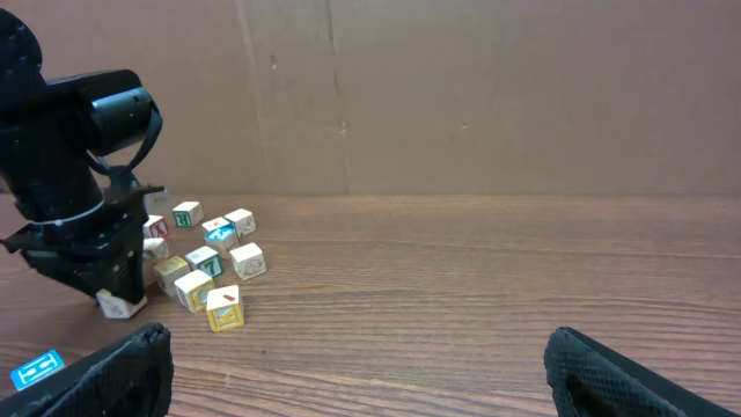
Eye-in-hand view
fingertip-to-blue-faced cube seen at <204, 260> distance - 39.5 centimetres
the yellow-faced cube seen at <225, 307> L/R of the fingertips - Left
sideways alignment to the butterfly cube seen at <248, 260> - Left by 14.1 centimetres
the butterfly cube seen at <248, 260> distance along gripper axis - 30.2 centimetres
forward distance from the fingertips along the gripper's pointing direction to the yellow-faced cube seen at <225, 307> - 21.7 centimetres
